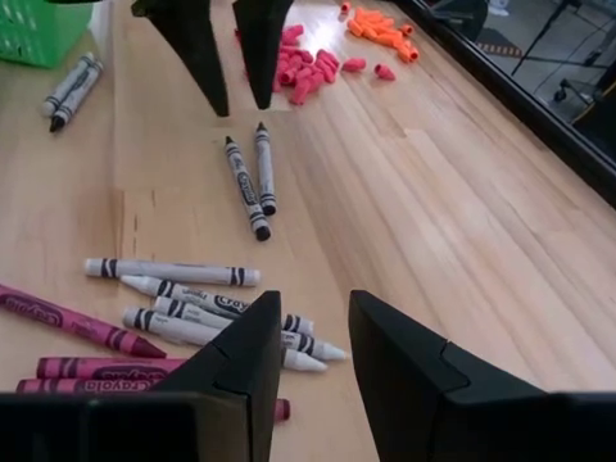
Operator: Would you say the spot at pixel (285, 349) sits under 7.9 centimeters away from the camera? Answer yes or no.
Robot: no
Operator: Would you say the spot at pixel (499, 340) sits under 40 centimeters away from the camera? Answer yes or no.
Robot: yes
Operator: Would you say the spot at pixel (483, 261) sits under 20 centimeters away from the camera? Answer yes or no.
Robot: no
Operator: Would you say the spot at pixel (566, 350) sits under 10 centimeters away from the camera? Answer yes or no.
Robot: no
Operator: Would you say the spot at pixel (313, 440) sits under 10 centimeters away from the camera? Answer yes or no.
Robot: no
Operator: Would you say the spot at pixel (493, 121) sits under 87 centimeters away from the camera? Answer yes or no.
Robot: yes
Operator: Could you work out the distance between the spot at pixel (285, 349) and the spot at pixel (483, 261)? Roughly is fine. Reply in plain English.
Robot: Looks like 15 centimeters.
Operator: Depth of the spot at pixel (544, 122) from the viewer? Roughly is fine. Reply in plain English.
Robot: About 41 centimeters from the camera.
